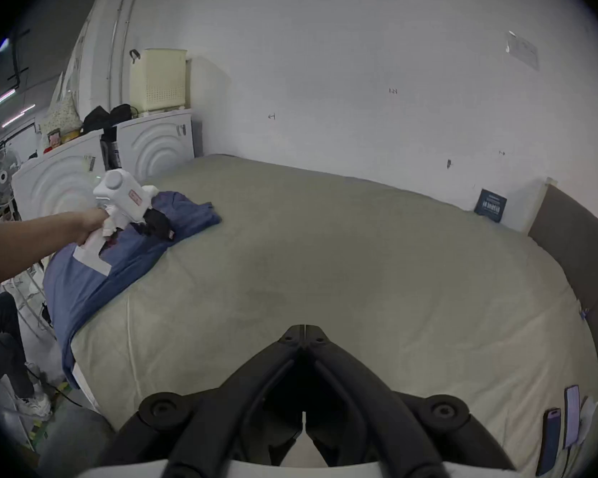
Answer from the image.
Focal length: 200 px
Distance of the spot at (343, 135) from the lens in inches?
Roughly 36.8 inches
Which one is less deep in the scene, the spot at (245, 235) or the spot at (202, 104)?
The spot at (245, 235)
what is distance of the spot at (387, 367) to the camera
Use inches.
Roughly 9.1 inches
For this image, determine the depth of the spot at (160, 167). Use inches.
Roughly 40.9 inches
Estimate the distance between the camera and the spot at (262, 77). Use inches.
Roughly 36.4 inches
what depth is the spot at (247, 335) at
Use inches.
Roughly 10.7 inches
